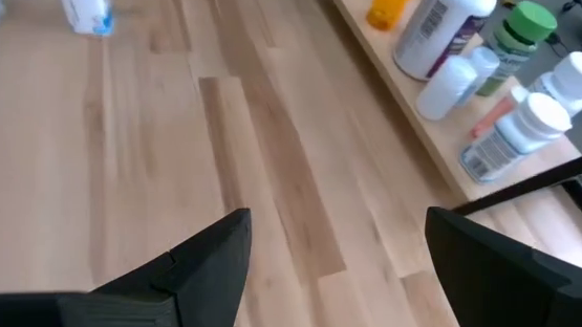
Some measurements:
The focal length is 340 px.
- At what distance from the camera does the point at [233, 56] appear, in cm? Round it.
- 39cm
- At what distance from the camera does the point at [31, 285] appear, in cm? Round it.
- 23cm
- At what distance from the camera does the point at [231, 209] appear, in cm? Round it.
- 29cm
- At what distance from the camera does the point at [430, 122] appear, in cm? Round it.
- 34cm
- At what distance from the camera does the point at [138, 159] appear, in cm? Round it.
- 29cm
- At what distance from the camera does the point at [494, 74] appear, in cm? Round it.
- 35cm
